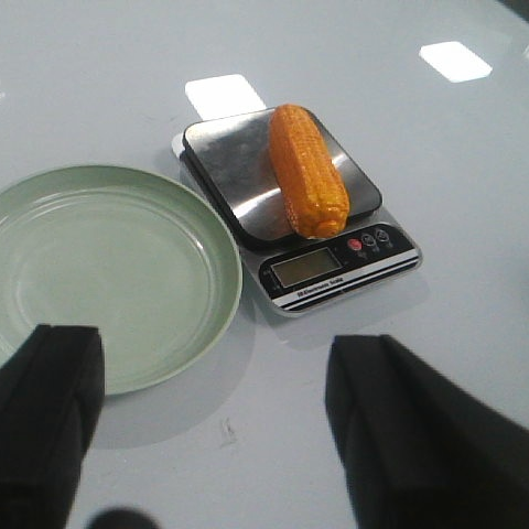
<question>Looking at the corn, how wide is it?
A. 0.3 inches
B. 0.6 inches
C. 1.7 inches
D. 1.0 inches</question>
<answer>C</answer>
